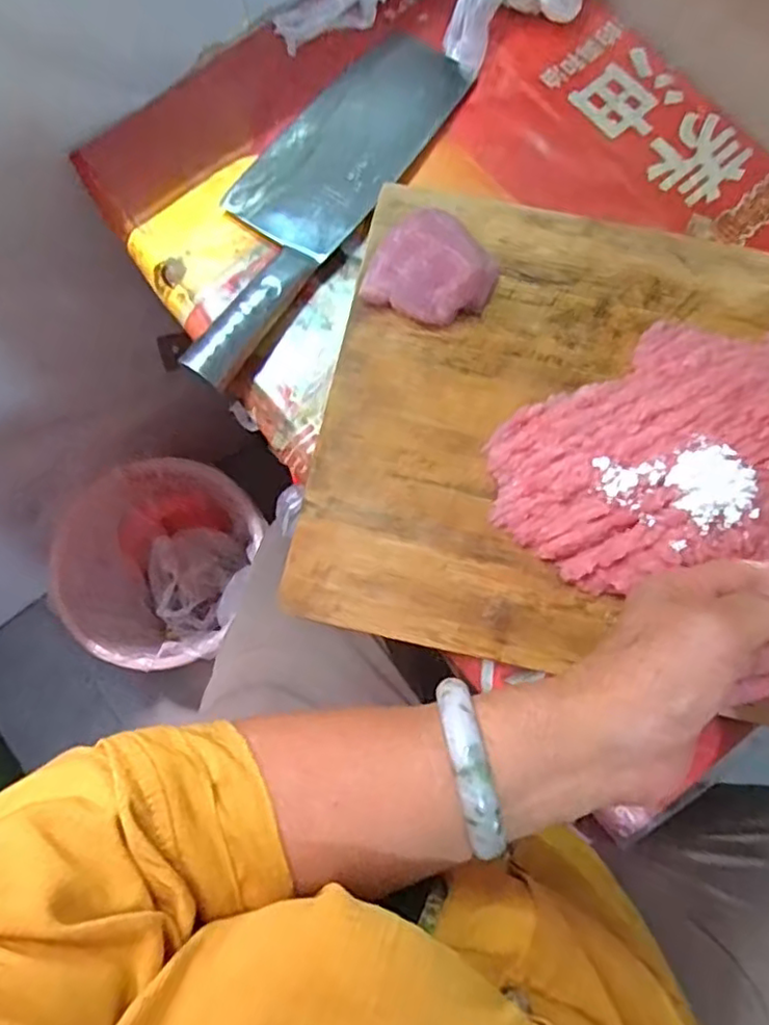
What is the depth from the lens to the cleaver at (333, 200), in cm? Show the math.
Opposite edges: (442, 53), (181, 365)
Physical size across the view: about 28.3 cm
Size in pixels = sqrt((442 - 181)^2 + (365 - 53)^2) = 407 px
Focal length: about 660 px
Distance = focal length * physical size / size in pixels = 660 * 28.3 / 407 = 45.9 cm
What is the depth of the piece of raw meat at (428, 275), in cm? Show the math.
Opposite edges: (377, 246), (492, 293)
Physical size across the view: about 7.8 cm
Size in pixels = sqrt((492 - 377)^2 + (293 - 246)^2) = 124 px
Distance = focal length * physical size / size in pixels = 660 * 7.8 / 124 = 41.5 cm
